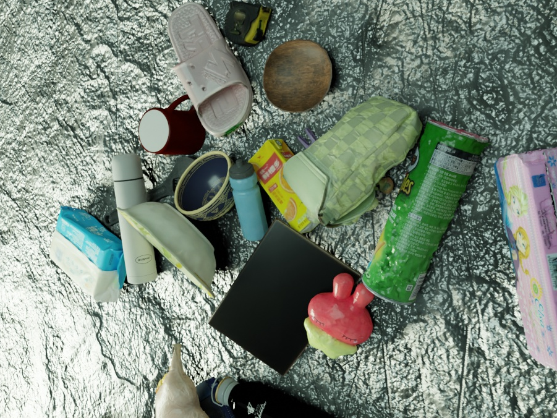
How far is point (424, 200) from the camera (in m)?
0.652
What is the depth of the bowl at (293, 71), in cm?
80.7
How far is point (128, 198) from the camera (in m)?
0.961
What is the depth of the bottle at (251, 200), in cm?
83.0
